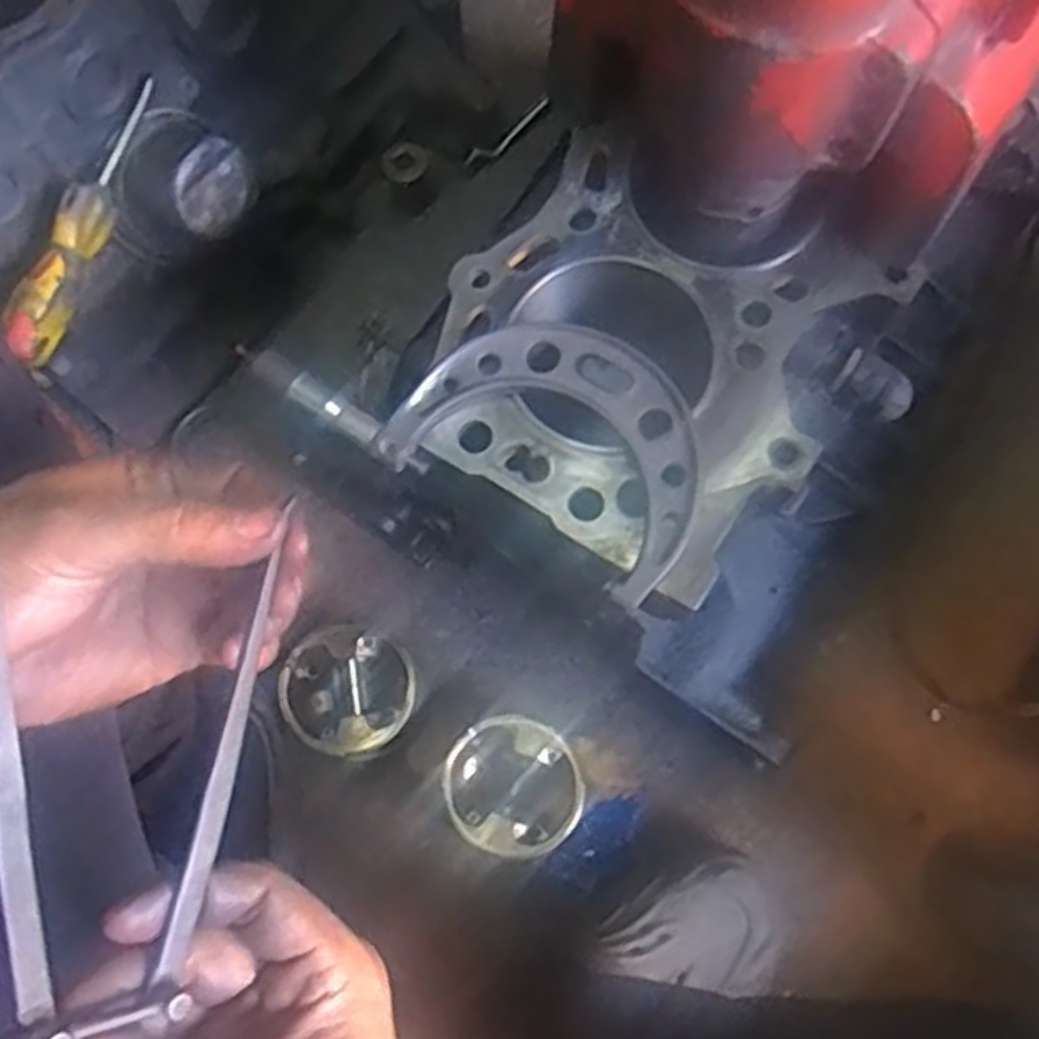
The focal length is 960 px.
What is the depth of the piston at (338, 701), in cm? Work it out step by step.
Edges: (276, 692), (416, 692)
True size parallel to the image plane ≈ 9.9 cm
Size in pixels = 416 − 276 = 140 px
Depth = focal length × true size ÷ size in pixels = 960 × 9.9 ÷ 140 = 67.9 cm
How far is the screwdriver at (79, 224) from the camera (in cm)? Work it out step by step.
Edges: (148, 77), (16, 361)
True size parallel to the image plane ≈ 19.9 cm
Size in pixels = √((148 − 16)² + (361 − 77)²) = 313 px
Depth = focal length × true size ÷ size in pixels = 960 × 19.9 ÷ 313 = 61.0 cm
